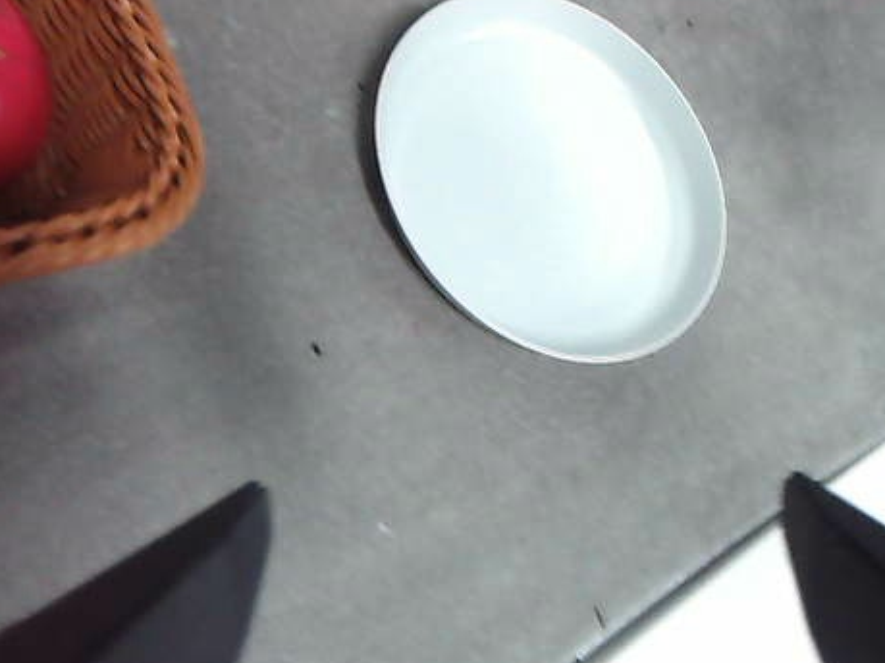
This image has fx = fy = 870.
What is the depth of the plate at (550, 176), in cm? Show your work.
True size ~ 18.8 cm
Opposite edges: (426, 13), (672, 340)
Size in pixels = sqrt((672 - 426)**2 + (340 - 13)**2) = 409 px
Distance = focal length * true size / size in pixels = 870 * 18.8 / 409 = 40.0 cm
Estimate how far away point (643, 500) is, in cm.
39.2
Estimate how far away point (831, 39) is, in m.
0.578
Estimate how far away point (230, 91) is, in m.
0.357
